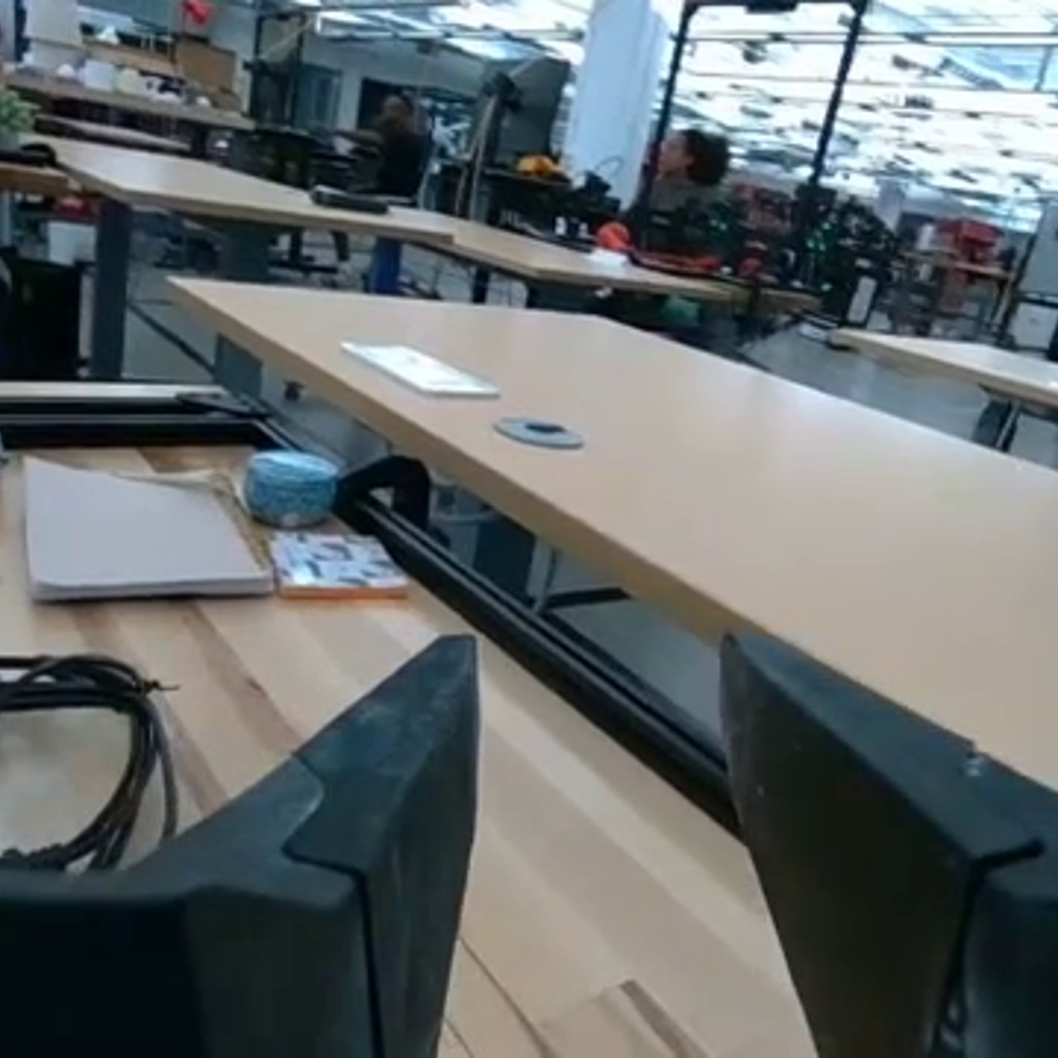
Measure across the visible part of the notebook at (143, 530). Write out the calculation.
Physical span ≈ 11.9 cm
Endpoints: (27, 530), (239, 530)
Span in pixels = 239 - 27 = 212 px
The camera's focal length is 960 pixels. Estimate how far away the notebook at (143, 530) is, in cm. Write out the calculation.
Depth = focal length × physical span / span in pixels = 960 × 11.9 / 212 = 53.9 cm
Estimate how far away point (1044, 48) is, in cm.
446.3
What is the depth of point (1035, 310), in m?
4.360
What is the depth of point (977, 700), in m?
0.475
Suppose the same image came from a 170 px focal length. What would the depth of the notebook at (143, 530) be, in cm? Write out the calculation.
Depth = focal length × physical span / span in pixels = 170 × 11.9 / 212 = 9.5 cm
